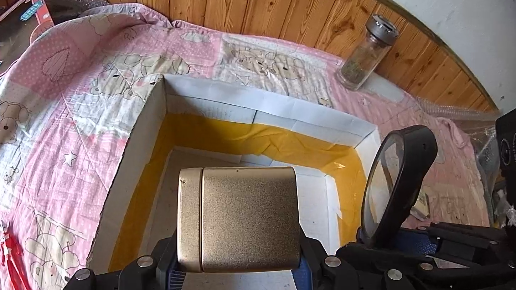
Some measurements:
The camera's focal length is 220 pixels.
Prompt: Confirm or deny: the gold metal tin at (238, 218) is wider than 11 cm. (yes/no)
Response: no

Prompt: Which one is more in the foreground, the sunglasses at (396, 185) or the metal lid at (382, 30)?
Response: Closer: the sunglasses

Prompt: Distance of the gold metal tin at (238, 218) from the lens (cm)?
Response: 8.7 cm from the camera.

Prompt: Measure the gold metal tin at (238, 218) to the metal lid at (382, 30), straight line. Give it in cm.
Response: About 43.5 cm apart.

